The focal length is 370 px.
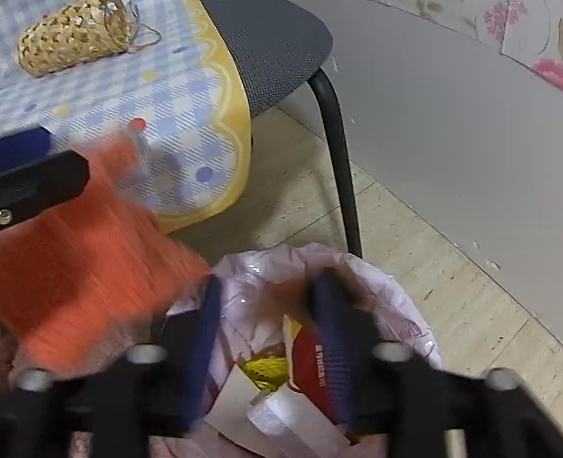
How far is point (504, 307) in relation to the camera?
0.601 m

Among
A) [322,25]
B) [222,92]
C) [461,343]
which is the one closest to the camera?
[222,92]

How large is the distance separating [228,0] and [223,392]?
49.9cm

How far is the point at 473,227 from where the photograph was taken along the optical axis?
619mm

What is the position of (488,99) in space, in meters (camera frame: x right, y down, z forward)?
(0.301, -0.178, 0.448)

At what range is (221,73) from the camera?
0.282 m

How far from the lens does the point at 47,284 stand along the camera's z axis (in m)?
0.132

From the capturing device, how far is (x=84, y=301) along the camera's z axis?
14.0cm

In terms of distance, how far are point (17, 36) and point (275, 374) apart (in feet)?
2.087

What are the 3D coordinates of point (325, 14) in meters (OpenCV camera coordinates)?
(0.091, -0.420, 0.641)

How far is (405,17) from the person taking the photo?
48.9 centimetres

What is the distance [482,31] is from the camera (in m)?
0.389

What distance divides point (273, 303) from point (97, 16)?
0.371 meters

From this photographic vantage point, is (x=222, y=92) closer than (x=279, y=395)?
Yes

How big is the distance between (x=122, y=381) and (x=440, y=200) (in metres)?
0.692

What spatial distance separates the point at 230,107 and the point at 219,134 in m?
0.023

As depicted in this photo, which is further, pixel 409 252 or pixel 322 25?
pixel 409 252

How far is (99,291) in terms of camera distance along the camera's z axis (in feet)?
0.471

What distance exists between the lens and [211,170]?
0.298 meters

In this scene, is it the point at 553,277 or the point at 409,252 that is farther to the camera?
the point at 409,252

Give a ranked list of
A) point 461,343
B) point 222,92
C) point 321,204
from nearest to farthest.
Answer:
point 222,92 → point 461,343 → point 321,204

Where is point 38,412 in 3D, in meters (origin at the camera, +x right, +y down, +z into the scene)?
(-0.049, 0.039, 0.057)

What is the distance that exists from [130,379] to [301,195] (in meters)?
0.770
